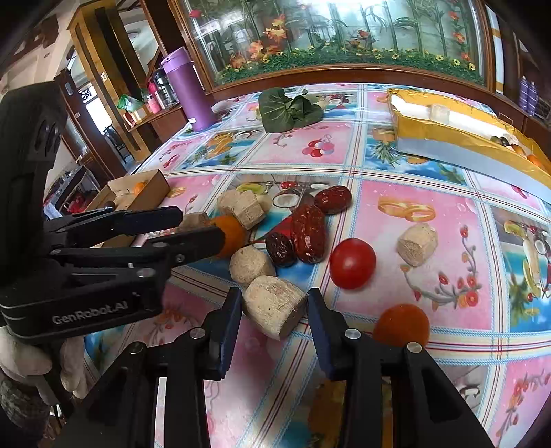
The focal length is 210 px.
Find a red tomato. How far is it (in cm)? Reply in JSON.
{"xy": [352, 264], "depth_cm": 11.5}
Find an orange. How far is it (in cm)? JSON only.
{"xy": [232, 234], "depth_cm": 15.8}
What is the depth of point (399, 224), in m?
0.14
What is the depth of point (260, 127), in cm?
33.7
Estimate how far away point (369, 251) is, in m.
0.12
